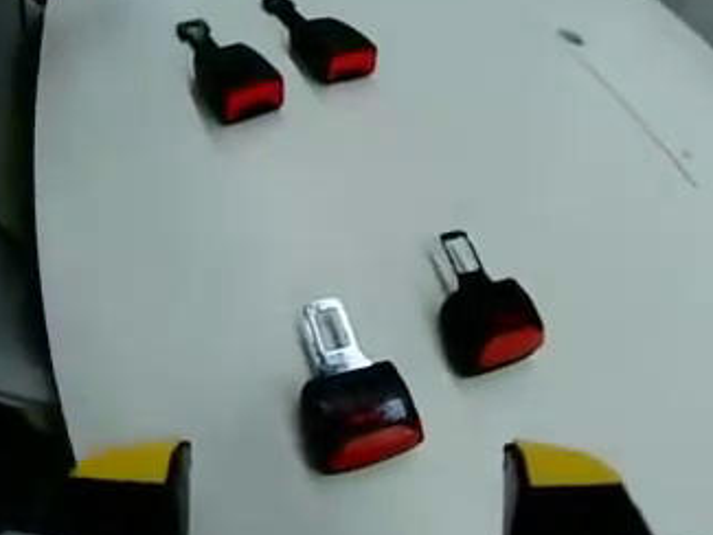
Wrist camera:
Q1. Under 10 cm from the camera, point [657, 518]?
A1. no

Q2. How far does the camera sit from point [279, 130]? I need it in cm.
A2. approx. 31.7 cm

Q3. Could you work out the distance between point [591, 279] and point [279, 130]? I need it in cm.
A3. approx. 24.7 cm

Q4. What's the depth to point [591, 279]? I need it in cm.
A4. approx. 30.3 cm

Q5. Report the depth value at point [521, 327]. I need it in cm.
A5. approx. 23.7 cm

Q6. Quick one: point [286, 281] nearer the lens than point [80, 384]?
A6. no

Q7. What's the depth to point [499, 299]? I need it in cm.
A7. approx. 24.3 cm

